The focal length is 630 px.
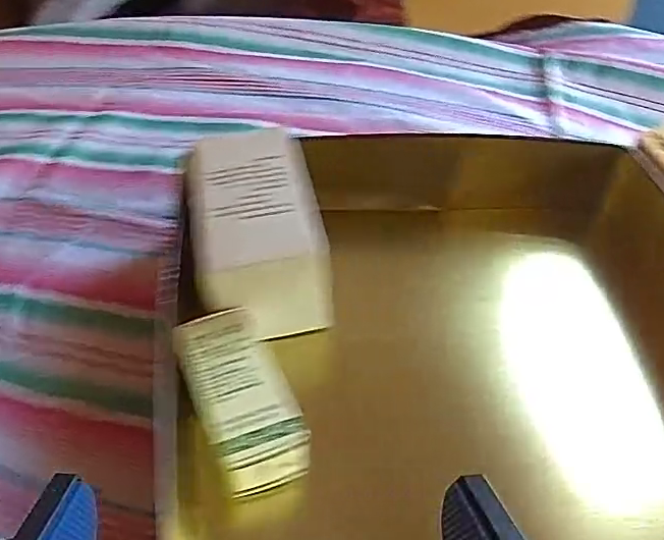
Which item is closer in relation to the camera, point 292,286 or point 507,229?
point 292,286

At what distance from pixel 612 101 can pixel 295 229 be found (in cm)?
38.7

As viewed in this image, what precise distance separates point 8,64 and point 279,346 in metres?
0.41

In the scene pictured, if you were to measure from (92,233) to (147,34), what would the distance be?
270 millimetres

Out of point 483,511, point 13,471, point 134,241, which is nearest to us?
point 483,511

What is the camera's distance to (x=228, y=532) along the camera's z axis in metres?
0.23

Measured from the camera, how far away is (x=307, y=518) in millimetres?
239

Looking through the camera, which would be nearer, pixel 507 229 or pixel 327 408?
pixel 327 408

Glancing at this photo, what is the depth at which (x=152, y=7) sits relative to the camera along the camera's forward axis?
1.02 m

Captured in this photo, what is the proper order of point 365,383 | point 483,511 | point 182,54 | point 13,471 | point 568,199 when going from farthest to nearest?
point 182,54 > point 568,199 > point 365,383 > point 13,471 > point 483,511

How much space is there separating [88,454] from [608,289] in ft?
0.97

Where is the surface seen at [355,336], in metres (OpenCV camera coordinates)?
(0.012, 0.033, 0.308)

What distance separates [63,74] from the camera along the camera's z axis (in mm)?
494

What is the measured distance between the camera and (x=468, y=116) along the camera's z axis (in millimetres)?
472

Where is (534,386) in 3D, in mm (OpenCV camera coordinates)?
(101, 56, 295)

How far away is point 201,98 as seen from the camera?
467 mm

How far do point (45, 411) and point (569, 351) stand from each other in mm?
264

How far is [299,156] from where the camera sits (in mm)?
348

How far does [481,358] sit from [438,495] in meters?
0.08

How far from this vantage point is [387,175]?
36.5 cm

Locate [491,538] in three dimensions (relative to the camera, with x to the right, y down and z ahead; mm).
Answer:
(27, 43, 93)

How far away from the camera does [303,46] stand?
525 mm

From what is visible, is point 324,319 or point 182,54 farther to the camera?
point 182,54
